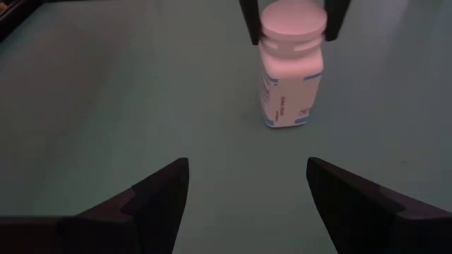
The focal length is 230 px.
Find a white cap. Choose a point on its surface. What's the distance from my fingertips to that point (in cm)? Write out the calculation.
Where the fingertips would meet: at (249, 169), depth ≈ 11.0 cm
White cap: at (294, 17), depth ≈ 13.7 cm
Forward = object depth - fingertip depth = 13.7 - 11.0 = 2.7 cm
Right of the fingertips ≈ 3.0 cm
Down from the fingertips ≈ -8.6 cm
Distance = √(forward² + right² + down²) = √(2.7² + 3.0² + (-8.6)²) = 9.5 cm
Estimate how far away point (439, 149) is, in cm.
17.0
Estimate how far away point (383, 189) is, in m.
0.07
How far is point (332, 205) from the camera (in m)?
0.09
